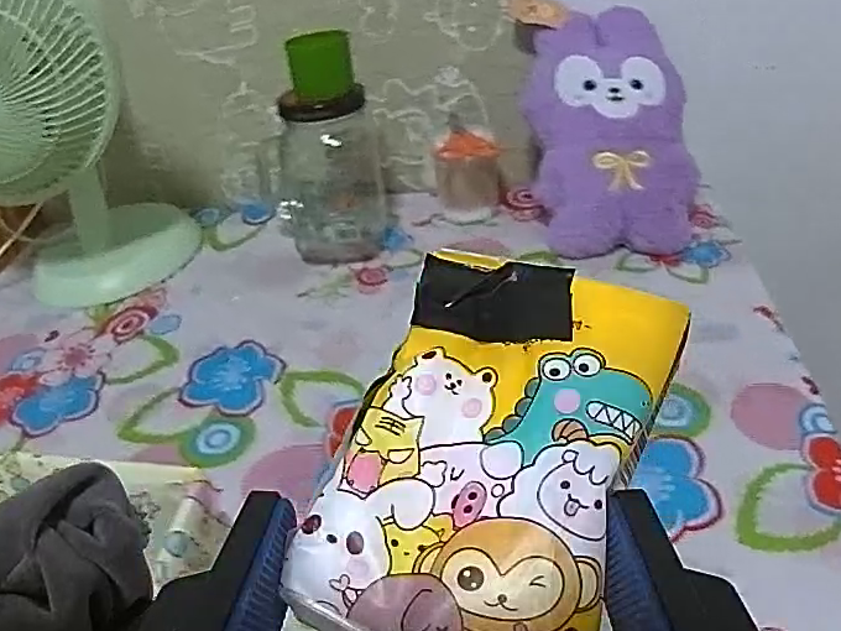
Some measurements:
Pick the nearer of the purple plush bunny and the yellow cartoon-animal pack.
yellow cartoon-animal pack
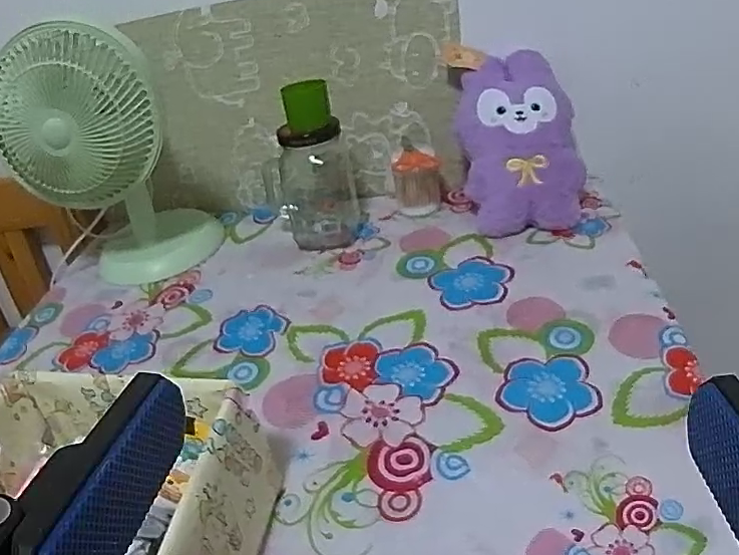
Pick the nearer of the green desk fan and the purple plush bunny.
green desk fan
